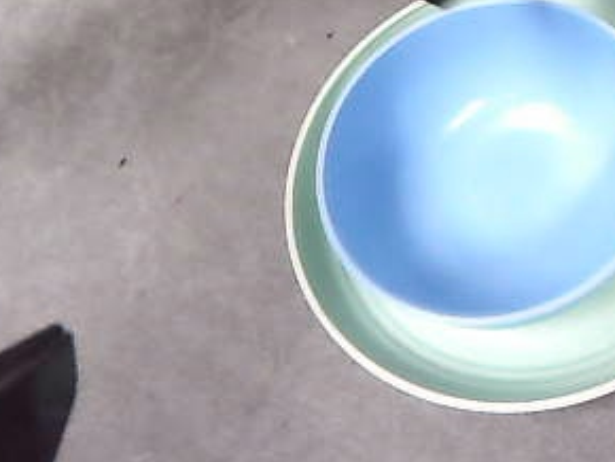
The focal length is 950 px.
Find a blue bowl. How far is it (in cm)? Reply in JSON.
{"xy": [490, 174], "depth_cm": 41.6}
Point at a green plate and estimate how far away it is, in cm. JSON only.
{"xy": [575, 354], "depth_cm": 36.3}
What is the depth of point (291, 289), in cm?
41.9
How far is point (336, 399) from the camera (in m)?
0.389
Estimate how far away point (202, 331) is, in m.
0.421
